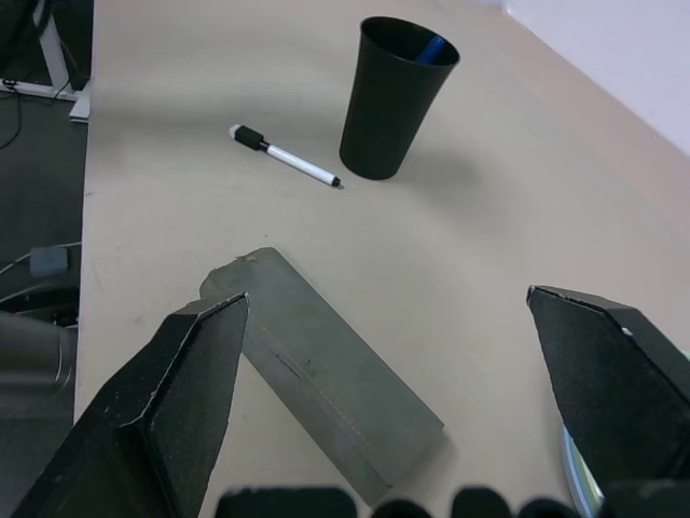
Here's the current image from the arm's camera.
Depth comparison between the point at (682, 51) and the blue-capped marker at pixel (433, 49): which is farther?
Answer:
That's the point at (682, 51).
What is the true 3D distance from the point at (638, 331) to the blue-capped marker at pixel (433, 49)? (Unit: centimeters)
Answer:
That's roughly 32.5 cm.
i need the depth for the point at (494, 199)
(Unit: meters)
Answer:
The depth is 0.405 m.
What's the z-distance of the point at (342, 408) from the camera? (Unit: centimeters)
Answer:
Maybe 20.9 cm.
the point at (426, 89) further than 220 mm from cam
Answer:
Yes
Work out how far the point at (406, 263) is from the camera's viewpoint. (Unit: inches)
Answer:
12.7 in from the camera.
